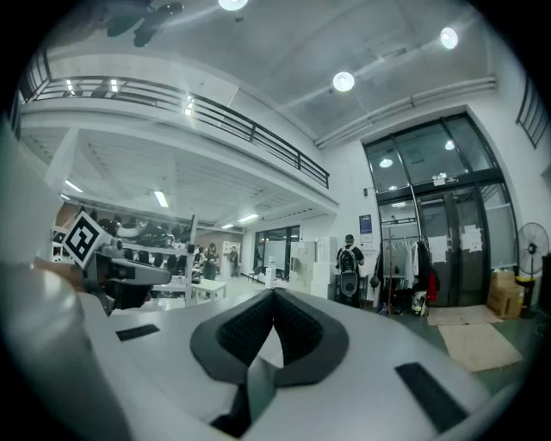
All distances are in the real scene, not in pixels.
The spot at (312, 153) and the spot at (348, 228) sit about 247 centimetres from each other.
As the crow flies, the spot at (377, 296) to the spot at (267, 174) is 345 centimetres.
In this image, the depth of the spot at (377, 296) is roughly 227 centimetres.
